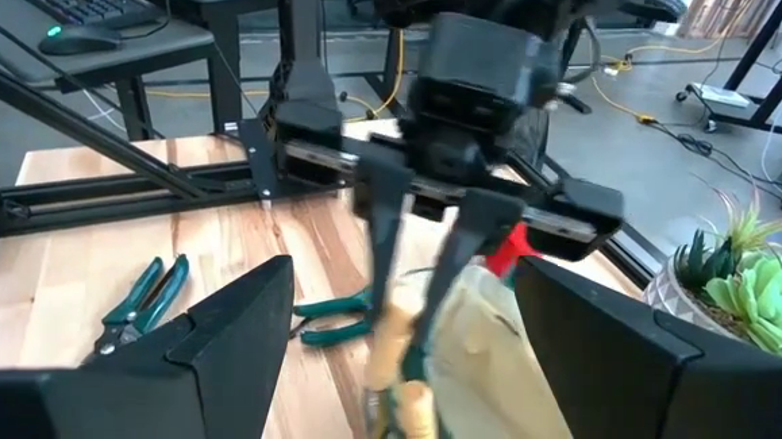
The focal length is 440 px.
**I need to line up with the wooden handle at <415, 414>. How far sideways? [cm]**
About 1.2 cm to the right.

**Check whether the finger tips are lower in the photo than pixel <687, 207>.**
Yes.

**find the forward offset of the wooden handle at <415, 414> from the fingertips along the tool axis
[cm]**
7.8 cm in the pointing direction.

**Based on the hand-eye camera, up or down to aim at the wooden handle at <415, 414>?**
Needs to go down.

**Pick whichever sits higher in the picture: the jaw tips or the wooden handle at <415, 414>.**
The jaw tips are higher in the picture.

